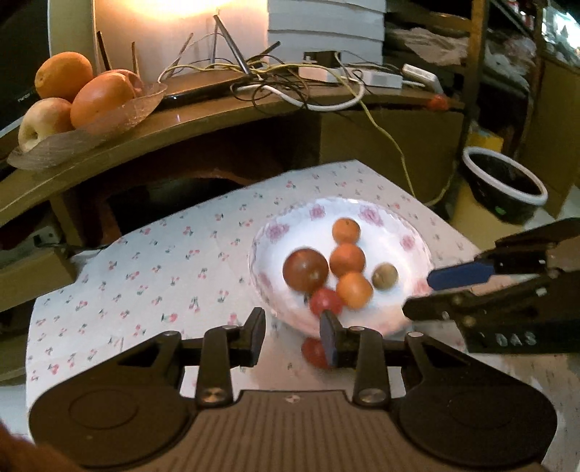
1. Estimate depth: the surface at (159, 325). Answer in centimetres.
23.7 centimetres.
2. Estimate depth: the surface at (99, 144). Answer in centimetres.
23.9 centimetres.
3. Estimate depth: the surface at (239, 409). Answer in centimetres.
5.5 centimetres.
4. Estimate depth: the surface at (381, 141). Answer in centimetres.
45.4 centimetres.
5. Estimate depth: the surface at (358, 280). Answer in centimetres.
23.2 centimetres.
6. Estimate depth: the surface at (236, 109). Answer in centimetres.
30.5 centimetres.
